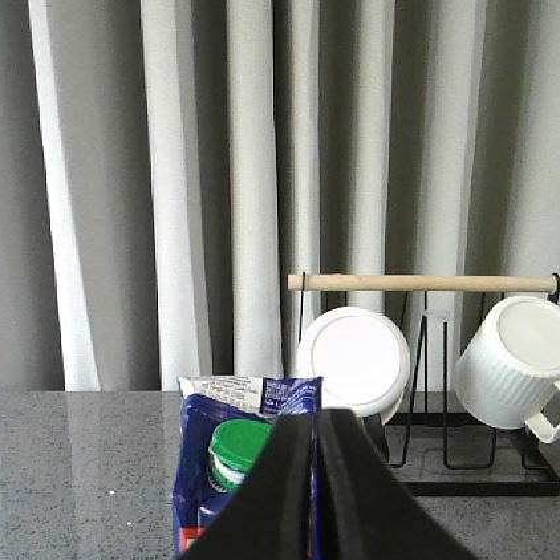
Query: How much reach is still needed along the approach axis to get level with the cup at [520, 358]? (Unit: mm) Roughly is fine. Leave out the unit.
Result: 344
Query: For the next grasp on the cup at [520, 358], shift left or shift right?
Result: right
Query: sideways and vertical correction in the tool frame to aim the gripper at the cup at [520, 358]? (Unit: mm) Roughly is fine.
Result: right 150, down 148
